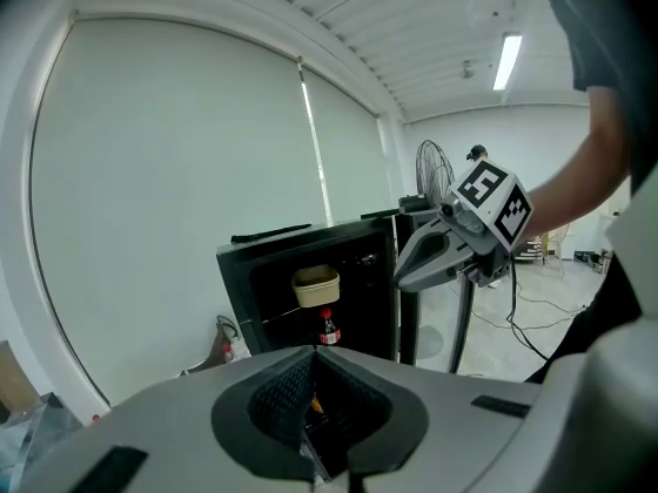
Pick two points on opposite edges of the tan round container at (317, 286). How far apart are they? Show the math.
True size ≈ 10.4 cm
Edges: (294, 290), (339, 281)
Apparent size = √((339 − 294)² + (290 − 281)²) = 46 px
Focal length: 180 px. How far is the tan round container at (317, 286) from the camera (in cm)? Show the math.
Depth = focal length × true size / apparent size = 180 × 10.4 / 46 = 40.7 cm
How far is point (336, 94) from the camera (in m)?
1.64
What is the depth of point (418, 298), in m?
0.39
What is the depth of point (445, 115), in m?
2.46
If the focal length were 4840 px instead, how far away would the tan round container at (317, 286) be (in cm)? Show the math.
Depth = focal length × true size / apparent size = 4840 × 10.4 / 46 = 1094.3 cm
